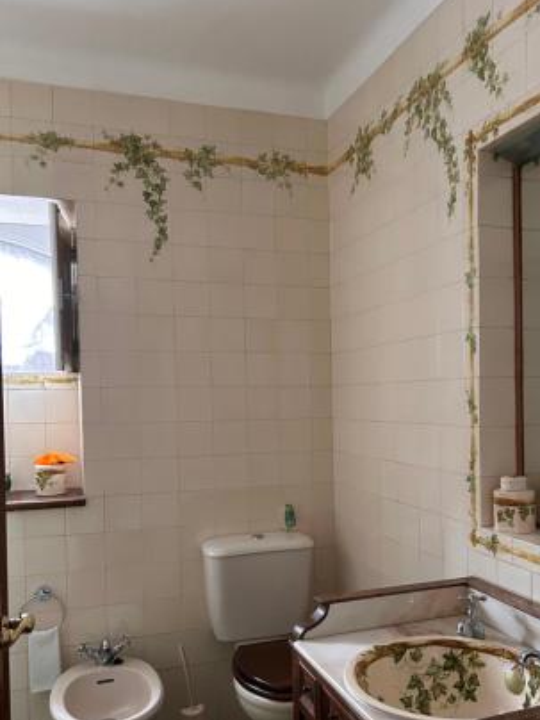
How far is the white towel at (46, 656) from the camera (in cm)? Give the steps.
Edges: (43, 629), (45, 692)
True size ≈ 22.8 cm
Size in the image = √((45 - 43)² + (692 - 629)²) = 63 px
Focal length ≈ 690 px
Distance from the camera = focal length × true size / size in the image = 690 × 22.8 / 63 = 249.7 cm
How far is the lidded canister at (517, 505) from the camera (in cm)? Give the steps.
Edges: (515, 475), (515, 534)
True size ≈ 15.6 cm
Size in the image = 534 - 475 = 59 px
Distance from the camera = focal length × true size / size in the image = 690 × 15.6 / 59 = 182.4 cm
